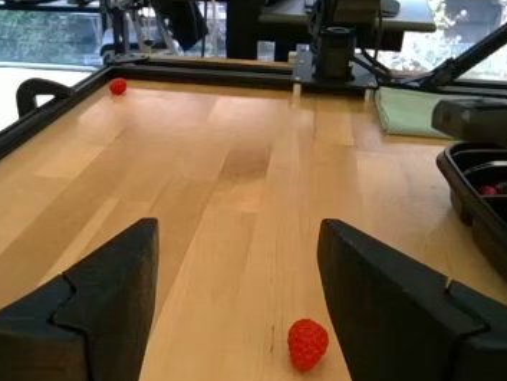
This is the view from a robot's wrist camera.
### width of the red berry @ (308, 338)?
It's about 2.2 cm across.

